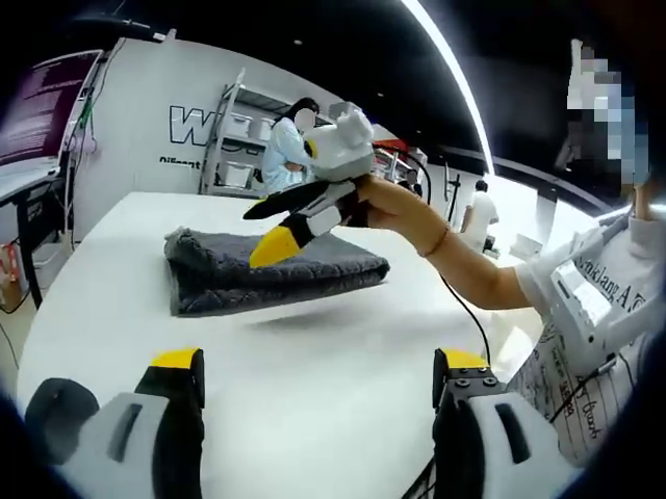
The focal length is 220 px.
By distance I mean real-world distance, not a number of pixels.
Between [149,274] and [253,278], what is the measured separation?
0.155 meters

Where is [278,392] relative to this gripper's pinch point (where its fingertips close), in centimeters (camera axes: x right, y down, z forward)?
(-3.3, 5.3, 1.1)

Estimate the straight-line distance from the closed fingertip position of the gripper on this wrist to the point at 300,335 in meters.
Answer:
0.094

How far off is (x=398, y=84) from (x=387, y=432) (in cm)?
369.6

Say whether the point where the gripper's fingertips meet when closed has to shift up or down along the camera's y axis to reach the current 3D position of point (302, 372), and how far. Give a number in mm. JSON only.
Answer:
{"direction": "down", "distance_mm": 49}

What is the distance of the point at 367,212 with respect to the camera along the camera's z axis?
265mm

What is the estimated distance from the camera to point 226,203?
87.1 centimetres

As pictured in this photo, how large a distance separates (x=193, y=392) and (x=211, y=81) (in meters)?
3.031

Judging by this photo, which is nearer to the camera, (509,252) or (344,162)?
(344,162)

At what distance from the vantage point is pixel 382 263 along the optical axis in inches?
15.37

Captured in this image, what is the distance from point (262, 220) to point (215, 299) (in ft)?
1.651

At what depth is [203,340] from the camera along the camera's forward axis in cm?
16.1

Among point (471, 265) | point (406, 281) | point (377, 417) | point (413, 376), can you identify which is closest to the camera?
point (377, 417)

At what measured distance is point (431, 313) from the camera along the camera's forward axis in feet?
1.033

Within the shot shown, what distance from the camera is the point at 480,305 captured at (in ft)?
0.962

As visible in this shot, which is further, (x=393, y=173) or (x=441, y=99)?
(x=393, y=173)

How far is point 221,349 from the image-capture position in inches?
6.25

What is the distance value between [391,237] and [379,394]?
0.870m

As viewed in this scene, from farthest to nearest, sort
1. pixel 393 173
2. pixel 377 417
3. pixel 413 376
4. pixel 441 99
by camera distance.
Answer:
pixel 393 173 → pixel 441 99 → pixel 413 376 → pixel 377 417

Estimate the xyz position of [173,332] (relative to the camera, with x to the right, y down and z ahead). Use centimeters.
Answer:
(-13.8, 7.3, 15.4)

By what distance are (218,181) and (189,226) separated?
2.009 metres

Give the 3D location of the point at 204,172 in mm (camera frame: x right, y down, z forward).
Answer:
(-1477, -970, 2245)

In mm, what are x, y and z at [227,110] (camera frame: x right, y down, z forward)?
(-951, -1362, 1636)

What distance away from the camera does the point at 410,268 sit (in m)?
0.540

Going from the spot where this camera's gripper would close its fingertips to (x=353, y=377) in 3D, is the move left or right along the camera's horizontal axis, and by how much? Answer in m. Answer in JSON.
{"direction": "right", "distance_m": 0.026}

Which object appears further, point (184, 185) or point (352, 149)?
point (184, 185)

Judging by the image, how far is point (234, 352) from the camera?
0.161m
